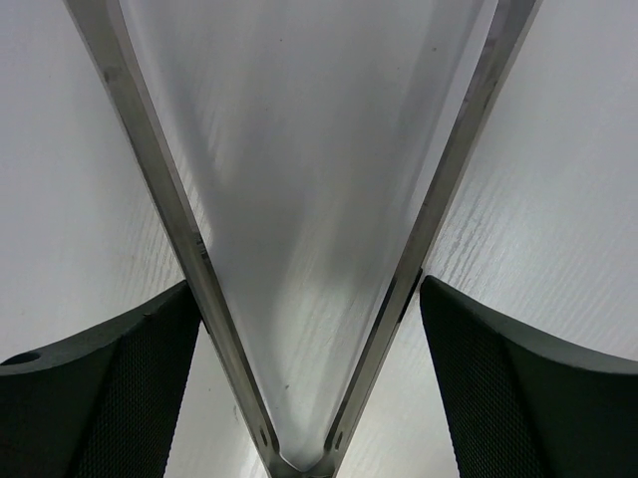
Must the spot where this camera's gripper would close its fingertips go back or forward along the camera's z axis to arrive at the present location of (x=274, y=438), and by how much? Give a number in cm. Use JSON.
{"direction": "forward", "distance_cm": 3.2}

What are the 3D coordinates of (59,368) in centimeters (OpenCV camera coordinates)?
(-4.6, 2.2, 6.8)

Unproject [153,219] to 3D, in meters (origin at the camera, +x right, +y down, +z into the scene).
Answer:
(-0.061, -0.008, 0.143)

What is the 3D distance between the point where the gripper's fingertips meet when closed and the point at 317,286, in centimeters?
0.3

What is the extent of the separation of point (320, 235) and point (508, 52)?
85 millimetres

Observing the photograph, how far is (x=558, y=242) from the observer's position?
144mm

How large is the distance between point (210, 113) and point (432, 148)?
75 millimetres

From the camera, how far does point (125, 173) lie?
13.7cm

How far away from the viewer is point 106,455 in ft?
0.27

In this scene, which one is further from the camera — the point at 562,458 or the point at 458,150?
the point at 458,150

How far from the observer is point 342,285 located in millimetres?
151

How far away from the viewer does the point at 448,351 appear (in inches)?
4.89

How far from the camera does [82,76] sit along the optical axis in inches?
4.93

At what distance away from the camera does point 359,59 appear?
0.402ft

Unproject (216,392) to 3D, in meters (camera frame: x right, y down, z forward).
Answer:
(-0.046, 0.067, 0.172)

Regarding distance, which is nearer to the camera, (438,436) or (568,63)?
(568,63)

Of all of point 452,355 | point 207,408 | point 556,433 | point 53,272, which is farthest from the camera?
point 207,408

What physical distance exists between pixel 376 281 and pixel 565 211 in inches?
2.85

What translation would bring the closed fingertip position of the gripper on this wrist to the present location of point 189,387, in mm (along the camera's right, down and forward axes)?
(-54, 46, 22)

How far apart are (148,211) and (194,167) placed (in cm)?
2.5

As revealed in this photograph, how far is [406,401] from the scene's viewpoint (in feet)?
0.56

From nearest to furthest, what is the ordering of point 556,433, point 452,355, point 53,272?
1. point 556,433
2. point 452,355
3. point 53,272

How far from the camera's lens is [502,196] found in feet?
0.45

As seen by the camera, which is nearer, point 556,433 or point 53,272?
point 556,433

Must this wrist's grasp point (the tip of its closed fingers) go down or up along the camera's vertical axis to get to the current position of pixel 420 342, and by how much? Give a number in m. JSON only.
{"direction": "down", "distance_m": 0.023}

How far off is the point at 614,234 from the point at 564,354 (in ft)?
0.29

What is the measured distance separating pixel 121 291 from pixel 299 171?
8.6 cm
